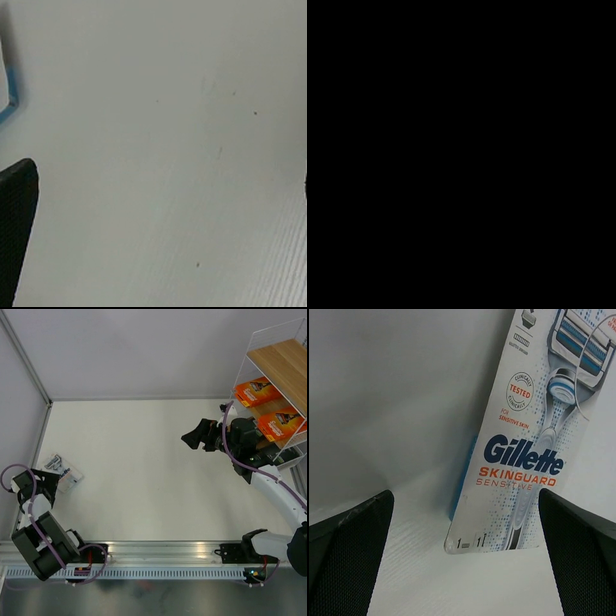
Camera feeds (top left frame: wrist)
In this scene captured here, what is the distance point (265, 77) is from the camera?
0.398m

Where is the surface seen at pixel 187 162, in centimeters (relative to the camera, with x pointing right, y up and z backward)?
(3.2, -0.8, -43.3)

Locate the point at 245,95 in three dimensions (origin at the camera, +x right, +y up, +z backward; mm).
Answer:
(81, 51, -407)

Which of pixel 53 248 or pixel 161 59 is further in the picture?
pixel 53 248

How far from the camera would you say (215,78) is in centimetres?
43.0

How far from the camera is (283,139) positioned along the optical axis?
378mm

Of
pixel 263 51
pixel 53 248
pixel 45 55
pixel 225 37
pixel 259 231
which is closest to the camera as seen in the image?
pixel 259 231

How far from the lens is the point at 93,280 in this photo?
0.476 meters

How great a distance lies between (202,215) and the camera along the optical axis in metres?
0.412

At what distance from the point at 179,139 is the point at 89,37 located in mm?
195

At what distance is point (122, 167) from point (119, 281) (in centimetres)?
10.9

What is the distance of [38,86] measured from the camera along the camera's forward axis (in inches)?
23.45

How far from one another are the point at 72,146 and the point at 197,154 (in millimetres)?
168

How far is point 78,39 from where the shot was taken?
0.566 metres

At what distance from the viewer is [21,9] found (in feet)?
2.164

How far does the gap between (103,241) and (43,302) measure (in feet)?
0.334

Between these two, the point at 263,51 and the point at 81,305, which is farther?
the point at 81,305

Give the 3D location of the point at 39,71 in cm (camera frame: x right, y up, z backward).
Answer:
(-14.5, 10.6, -60.0)

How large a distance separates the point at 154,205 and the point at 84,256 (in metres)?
0.098

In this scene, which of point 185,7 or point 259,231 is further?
point 185,7

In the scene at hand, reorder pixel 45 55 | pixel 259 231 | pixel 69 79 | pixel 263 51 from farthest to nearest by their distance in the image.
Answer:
pixel 45 55 → pixel 69 79 → pixel 263 51 → pixel 259 231

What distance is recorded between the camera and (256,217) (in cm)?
38.0

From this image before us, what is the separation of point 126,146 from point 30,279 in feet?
0.603
